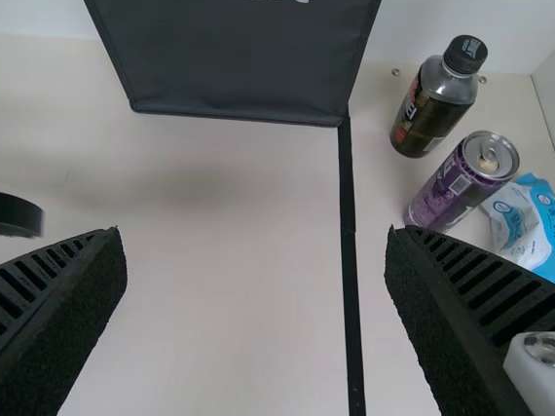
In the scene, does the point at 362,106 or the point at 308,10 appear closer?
the point at 308,10

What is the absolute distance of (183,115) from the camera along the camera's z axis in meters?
0.537

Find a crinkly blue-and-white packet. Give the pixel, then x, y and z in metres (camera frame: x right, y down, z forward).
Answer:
[536,229], at (0.284, 0.023, 0.411)

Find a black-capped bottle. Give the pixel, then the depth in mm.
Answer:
(436,101), 429 mm

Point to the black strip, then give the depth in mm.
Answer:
(349, 223), 480 mm

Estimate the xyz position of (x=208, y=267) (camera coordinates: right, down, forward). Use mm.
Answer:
(-79, 69, 444)

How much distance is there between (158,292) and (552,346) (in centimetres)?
41.5

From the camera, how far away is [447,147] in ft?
1.781

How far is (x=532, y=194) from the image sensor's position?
444 mm

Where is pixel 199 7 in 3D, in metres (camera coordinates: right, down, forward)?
(-0.082, -0.209, 0.399)

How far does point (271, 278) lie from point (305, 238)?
6.5 centimetres

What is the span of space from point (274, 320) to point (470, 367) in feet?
1.222

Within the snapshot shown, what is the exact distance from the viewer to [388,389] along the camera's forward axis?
39.8 cm

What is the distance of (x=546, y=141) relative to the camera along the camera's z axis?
56.1cm

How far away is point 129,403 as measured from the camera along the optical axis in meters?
0.378

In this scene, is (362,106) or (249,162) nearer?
(249,162)

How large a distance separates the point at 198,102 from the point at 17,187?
0.822 ft

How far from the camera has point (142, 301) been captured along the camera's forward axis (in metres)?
0.423

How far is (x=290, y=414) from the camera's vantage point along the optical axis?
1.254ft

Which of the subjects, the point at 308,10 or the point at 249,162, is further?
the point at 249,162

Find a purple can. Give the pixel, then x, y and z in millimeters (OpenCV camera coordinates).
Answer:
(458,185), at (176, -22, 368)
